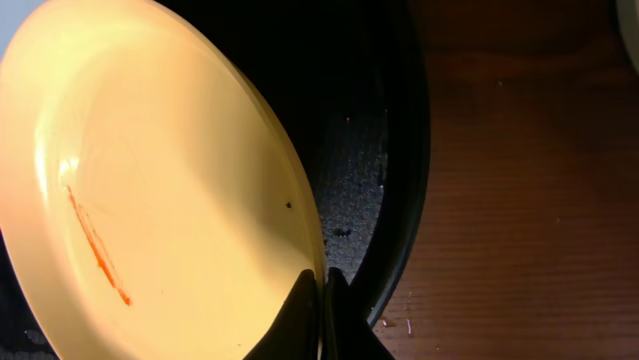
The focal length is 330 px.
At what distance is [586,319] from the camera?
0.627 feet

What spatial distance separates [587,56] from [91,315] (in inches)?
10.75

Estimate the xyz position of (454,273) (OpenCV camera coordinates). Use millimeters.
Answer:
(80, 55, 187)

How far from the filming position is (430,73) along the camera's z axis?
170 millimetres

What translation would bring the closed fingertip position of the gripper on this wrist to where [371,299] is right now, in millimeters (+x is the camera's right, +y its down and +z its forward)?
(30, 29, 77)

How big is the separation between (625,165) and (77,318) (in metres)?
0.287

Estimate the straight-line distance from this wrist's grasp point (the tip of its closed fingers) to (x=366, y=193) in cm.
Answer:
9.2

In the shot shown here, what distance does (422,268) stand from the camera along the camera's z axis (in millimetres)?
187

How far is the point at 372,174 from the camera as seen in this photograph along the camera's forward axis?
17.7 cm

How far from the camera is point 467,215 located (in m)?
0.182

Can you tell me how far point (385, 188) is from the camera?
7.00 inches

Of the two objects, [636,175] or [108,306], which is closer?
[108,306]

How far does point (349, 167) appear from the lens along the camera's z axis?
17.7cm

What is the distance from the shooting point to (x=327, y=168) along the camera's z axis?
17.7cm

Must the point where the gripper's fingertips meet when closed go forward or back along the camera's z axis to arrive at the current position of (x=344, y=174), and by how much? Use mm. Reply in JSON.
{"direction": "forward", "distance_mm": 83}

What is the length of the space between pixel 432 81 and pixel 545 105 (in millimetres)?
63

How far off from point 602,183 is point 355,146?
0.141 m

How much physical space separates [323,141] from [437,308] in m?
0.119

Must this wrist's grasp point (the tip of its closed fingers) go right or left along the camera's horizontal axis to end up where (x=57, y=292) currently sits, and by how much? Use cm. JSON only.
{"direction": "left", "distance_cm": 11.2}

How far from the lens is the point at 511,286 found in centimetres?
18.8

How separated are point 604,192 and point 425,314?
0.122m

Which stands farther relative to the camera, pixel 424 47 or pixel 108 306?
pixel 424 47

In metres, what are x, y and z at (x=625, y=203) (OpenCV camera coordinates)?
(0.174, 0.014, 0.181)

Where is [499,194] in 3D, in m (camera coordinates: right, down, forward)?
(0.103, 0.009, 0.180)
